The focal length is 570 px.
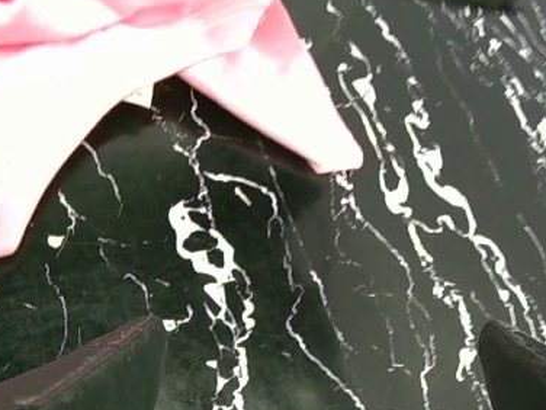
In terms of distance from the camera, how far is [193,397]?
237 millimetres

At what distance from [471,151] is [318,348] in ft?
0.632

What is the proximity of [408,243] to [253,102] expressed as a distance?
4.64 inches

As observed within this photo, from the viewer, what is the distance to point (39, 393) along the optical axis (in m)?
0.092

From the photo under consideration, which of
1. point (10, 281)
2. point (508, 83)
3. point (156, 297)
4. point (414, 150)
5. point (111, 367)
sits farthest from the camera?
point (508, 83)

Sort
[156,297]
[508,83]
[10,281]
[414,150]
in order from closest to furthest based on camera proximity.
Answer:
1. [10,281]
2. [156,297]
3. [414,150]
4. [508,83]

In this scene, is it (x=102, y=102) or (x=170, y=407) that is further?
(x=102, y=102)

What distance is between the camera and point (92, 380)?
0.106 metres

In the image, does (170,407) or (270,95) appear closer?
(170,407)

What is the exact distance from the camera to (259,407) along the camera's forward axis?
24.6 centimetres

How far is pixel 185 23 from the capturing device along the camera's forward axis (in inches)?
11.43

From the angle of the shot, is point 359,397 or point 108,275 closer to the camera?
point 108,275

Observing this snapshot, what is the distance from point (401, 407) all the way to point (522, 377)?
6.95 inches

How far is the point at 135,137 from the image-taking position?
0.281 meters

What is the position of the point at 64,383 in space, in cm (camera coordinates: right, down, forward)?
(-3.6, 3.1, 9.8)

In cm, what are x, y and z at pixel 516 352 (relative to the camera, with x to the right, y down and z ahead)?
(5.4, 3.2, 11.8)

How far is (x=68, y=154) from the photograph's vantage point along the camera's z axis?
0.814 feet

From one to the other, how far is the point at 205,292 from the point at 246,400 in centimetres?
5.2

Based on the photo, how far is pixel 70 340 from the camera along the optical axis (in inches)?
8.97

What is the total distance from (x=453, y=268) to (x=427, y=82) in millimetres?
138

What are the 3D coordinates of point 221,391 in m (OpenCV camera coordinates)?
(-0.022, 0.081, 0.242)

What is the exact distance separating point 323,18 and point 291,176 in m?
0.126

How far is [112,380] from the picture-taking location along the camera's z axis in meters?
0.115
